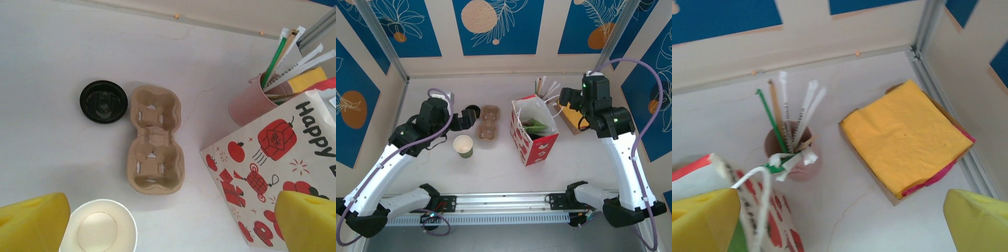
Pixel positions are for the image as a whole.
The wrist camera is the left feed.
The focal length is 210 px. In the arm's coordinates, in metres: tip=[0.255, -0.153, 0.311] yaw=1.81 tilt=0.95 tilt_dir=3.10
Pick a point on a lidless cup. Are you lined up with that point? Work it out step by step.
Lidless cup: pixel (98, 231)
Going straight down, the gripper lands at: (110, 219)
Offset right in the picture ≈ -0.017 m
Offset up in the picture ≈ -0.018 m
Picture right, in the arm's axes = (cos(yaw), sin(yaw)) = (cos(1.81), sin(1.81)) = (-0.237, 0.972)
Picture up, in the arm's axes = (-sin(yaw), cos(yaw)) = (-0.972, -0.237)
Move = offset right × picture right + offset up × picture up = -0.017 × (-0.237, 0.972) + (-0.018) × (-0.972, -0.237) = (0.022, -0.012) m
Target = tip + move = (0.255, -0.153) + (0.022, -0.012) = (0.277, -0.165) m
Distance to move = √(0.022² + (-0.012)²) = 0.025 m
Lined up (within 0.02 m)? 0.025 ≥ 0.02, so no
